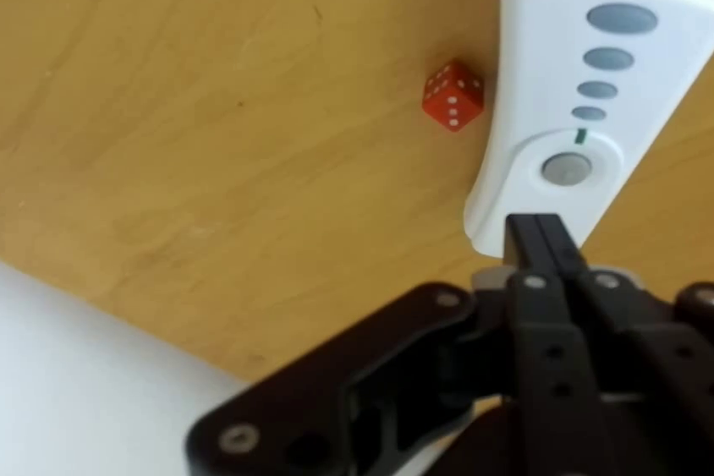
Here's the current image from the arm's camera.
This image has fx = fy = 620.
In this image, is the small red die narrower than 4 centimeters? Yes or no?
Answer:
Yes.
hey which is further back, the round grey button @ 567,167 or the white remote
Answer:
The round grey button.
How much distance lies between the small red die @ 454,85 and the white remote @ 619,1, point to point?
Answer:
Approx. 6.1 centimeters.
